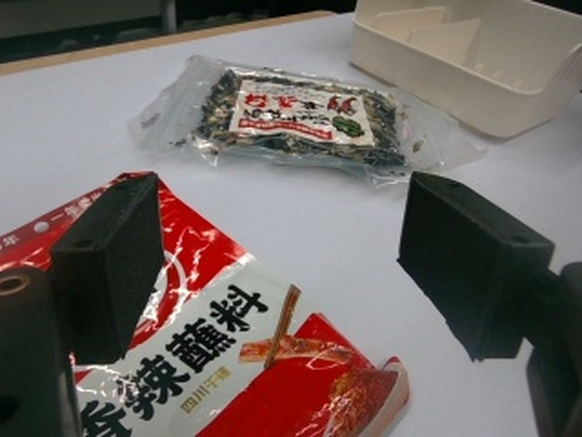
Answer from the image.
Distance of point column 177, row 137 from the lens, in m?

0.302 m

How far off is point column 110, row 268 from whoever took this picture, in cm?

7.1 cm

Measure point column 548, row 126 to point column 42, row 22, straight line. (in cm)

171.7 cm

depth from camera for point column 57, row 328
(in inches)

2.3 in

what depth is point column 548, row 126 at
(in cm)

43.9 cm

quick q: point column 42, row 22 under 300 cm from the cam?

yes

